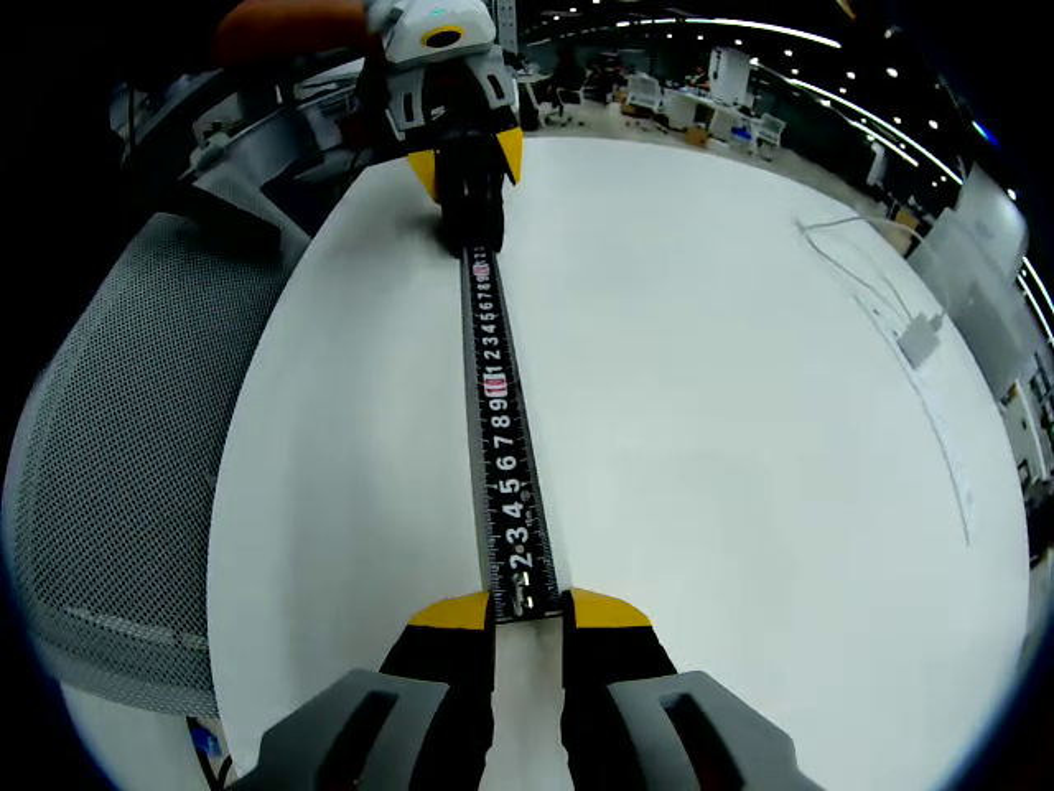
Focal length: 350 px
The distance between the lens and the tape measure is 0.13 m.
